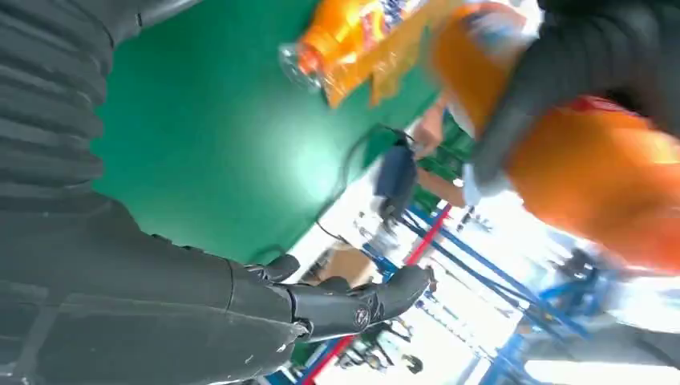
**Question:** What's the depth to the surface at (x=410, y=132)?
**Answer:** It's 92.3 cm away.

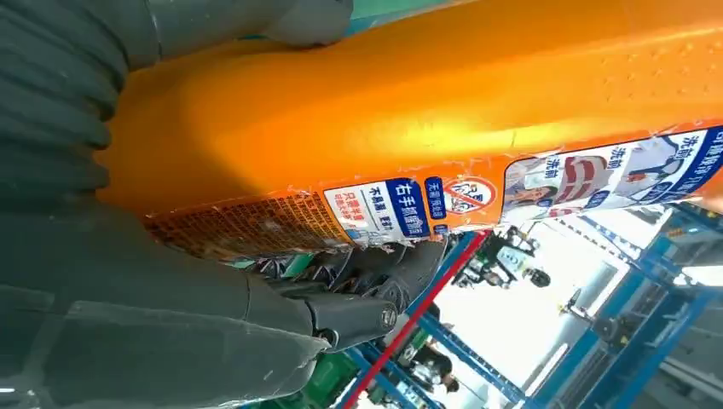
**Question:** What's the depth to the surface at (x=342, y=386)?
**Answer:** It's 281.6 cm away.

